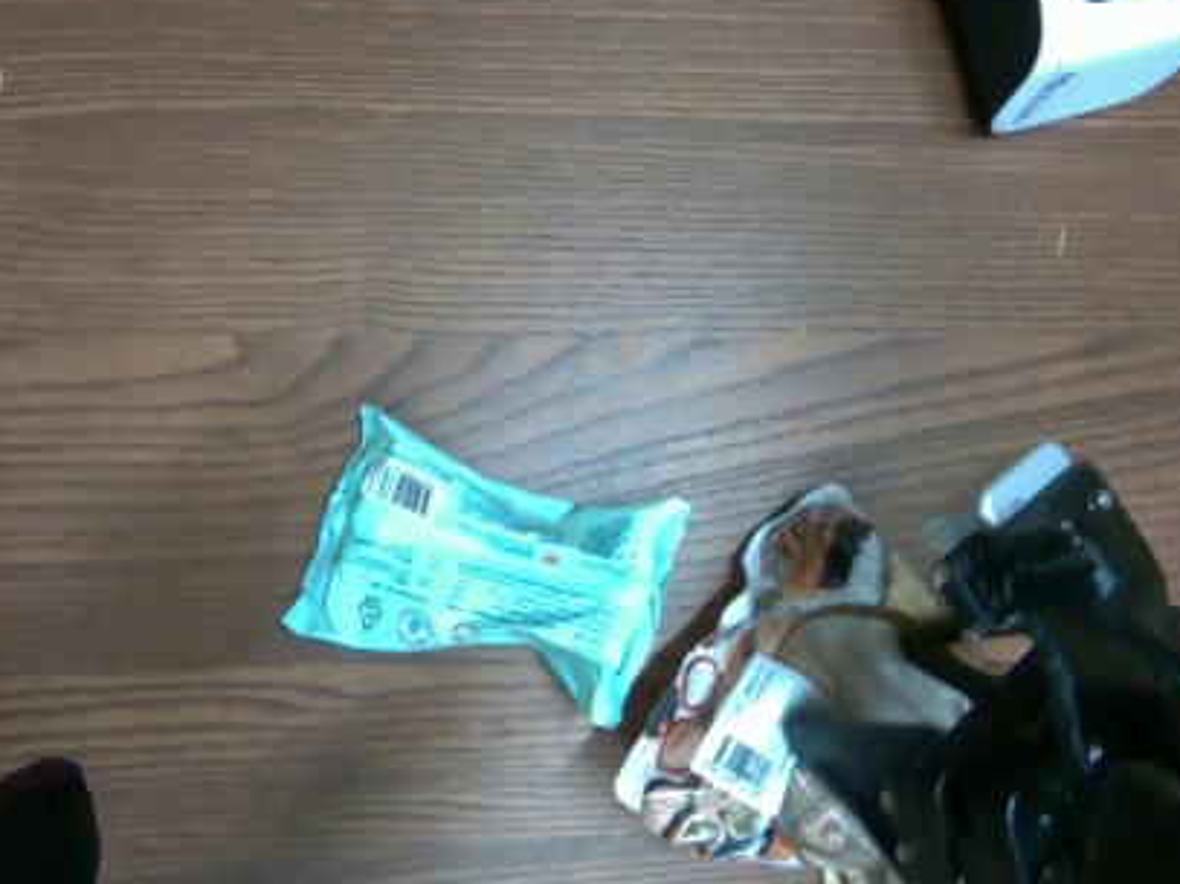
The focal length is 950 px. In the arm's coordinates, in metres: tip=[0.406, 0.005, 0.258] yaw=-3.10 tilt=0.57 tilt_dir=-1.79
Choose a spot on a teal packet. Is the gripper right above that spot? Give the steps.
Teal packet: pixel (462, 563)
Where the gripper would land: (465, 642)
Offset right in the image ≈ -0.002 m
Offset up in the image ≈ 0.027 m
Image right, in the arm's axes = (cos(yaw), sin(yaw)) = (cos(-3.10), sin(-3.10)) = (-0.999, -0.042)
Image up, in the arm's axes = (-sin(yaw), cos(yaw)) = (0.042, -0.999)
Move = offset right × image right + offset up × image up = -0.002 × (-0.999, -0.042) + 0.027 × (0.042, -0.999) = (0.003, -0.027) m
New position = tip + move = (0.406, 0.005) + (0.003, -0.027) = (0.409, -0.022) m
Length of the move = √(0.003² + (-0.027)²) = 0.027 m
Lined up (within 0.02 m)? 0.027 ≥ 0.02, so no
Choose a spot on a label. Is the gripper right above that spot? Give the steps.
Label: pixel (743, 763)
Where the gripper would land: (465, 642)
Offset right in the image ≈ 0.099 m
Offset up in the image ≈ -0.044 m
Image right, in the arm's axes = (cos(yaw), sin(yaw)) = (cos(-3.10), sin(-3.10)) = (-0.999, -0.042)
Image up, in the arm's axes = (-sin(yaw), cos(yaw)) = (0.042, -0.999)
Move = offset right × image right + offset up × image up = 0.099 × (-0.999, -0.042) + (-0.044) × (0.042, -0.999) = (-0.101, 0.040) m
New position = tip + move = (0.406, 0.005) + (-0.101, 0.040) = (0.305, 0.045) m
Length of the move = √((-0.101)² + 0.040²) = 0.109 m
Lined up (within 0.02 m)? 0.109 ≥ 0.02, so no
